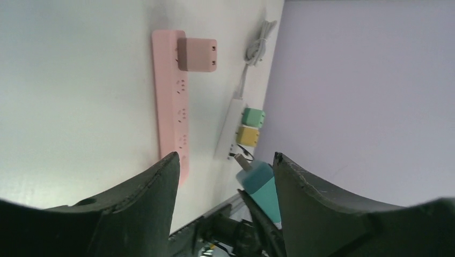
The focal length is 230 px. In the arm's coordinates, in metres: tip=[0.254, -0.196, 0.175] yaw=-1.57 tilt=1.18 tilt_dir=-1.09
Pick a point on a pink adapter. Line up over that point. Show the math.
Pink adapter: at (184, 54)
Going straight down, the gripper lands at: (64, 117)
Gap right in the picture ~ 0.140 m
Gap up in the picture ~ 0.041 m
Picture right, in the arm's axes = (cos(yaw), sin(yaw)) = (cos(-1.57), sin(-1.57)) = (0.001, -1.000)
Picture up, in the arm's axes = (-sin(yaw), cos(yaw)) = (1.000, 0.001)
Move = gap right * picture right + gap up * picture up = 0.140 * (0.001, -1.000) + 0.041 * (1.000, 0.001) = (0.041, -0.140) m
Target = tip + move = (0.254, -0.196) + (0.041, -0.140) = (0.295, -0.336) m
Distance to move = sqrt(0.041**2 + (-0.140)**2) = 0.146 m
Lined up before moving (within 0.02 m)? 0.146 >= 0.02, so no
